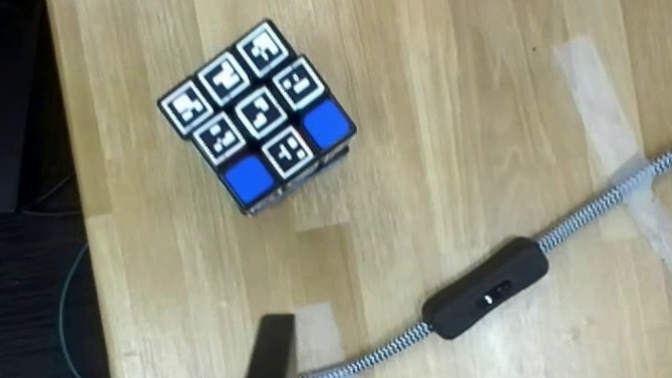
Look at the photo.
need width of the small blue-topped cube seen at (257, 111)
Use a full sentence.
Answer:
The physical width of the small blue-topped cube seen at (257, 111) comes out to 0.054 metres.
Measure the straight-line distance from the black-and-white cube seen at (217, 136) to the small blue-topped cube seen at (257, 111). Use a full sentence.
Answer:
The estimated distance from the small blue-topped cube seen at (257, 111) to the black-and-white cube seen at (217, 136) is 0.018 metres.
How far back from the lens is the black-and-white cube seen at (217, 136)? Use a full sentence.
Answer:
In this image, the depth of the black-and-white cube seen at (217, 136) is roughly 0.280 metres.
